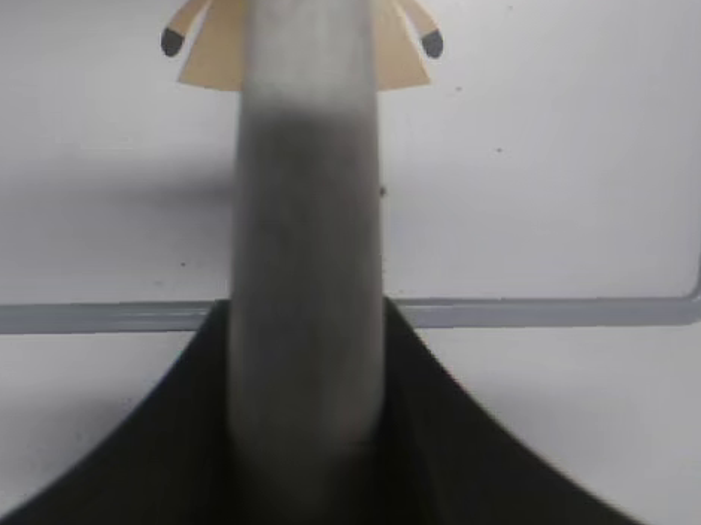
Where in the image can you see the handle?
(303, 172)

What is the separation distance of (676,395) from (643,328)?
2.2 centimetres

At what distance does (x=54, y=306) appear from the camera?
0.627 ft

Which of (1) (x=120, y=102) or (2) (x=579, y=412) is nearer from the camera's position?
(1) (x=120, y=102)

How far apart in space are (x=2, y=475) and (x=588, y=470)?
16.6 cm

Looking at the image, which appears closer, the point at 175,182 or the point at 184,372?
the point at 184,372

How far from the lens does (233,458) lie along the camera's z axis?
8.7 centimetres

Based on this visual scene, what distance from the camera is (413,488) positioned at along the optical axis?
0.072 m

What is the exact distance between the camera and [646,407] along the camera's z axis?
213mm

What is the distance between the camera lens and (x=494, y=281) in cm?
19.6

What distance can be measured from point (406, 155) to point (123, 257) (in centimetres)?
7.8

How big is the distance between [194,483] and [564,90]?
5.74 inches

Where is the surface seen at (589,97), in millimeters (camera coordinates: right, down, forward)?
(60, -41, 184)

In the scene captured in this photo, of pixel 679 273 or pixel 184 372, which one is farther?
pixel 679 273

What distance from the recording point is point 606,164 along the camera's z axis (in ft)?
0.622

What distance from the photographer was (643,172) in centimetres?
19.1

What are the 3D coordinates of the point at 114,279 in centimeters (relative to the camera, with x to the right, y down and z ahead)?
(-6.2, 0.5, 19.0)

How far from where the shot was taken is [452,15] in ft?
0.580
